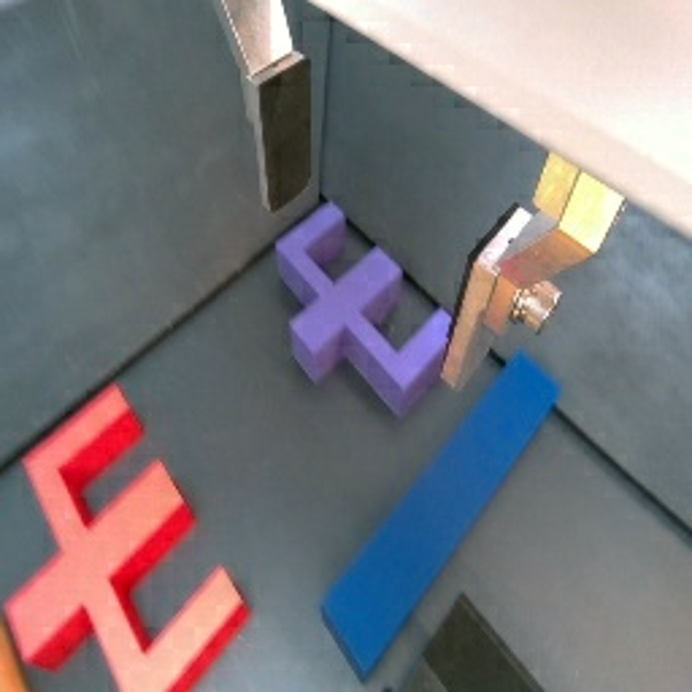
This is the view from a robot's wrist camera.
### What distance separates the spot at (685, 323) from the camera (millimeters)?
The camera sees the spot at (685, 323) at a depth of 288 millimeters.

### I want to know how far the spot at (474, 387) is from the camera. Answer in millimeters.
From where the picture was taken, the spot at (474, 387) is about 345 millimeters away.

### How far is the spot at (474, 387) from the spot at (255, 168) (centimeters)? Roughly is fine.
Between the spot at (474, 387) and the spot at (255, 168), the distance is 25 centimeters.

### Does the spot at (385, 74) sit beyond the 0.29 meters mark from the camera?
Yes.

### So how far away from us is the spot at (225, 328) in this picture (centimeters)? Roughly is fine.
The camera sees the spot at (225, 328) at a depth of 37 centimeters.

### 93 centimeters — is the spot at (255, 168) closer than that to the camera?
Yes.

